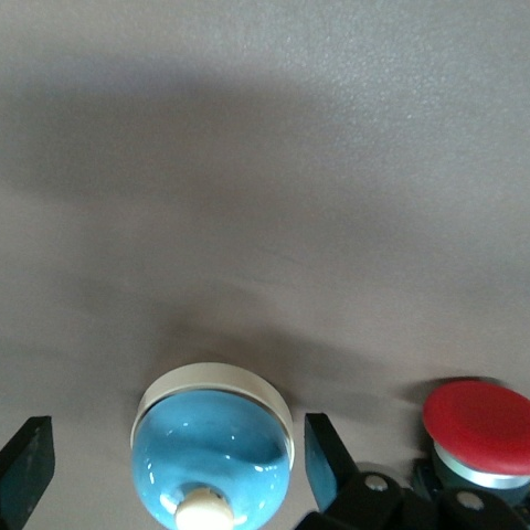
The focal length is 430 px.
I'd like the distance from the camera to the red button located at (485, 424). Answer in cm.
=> 13.0
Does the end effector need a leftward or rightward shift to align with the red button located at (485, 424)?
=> right
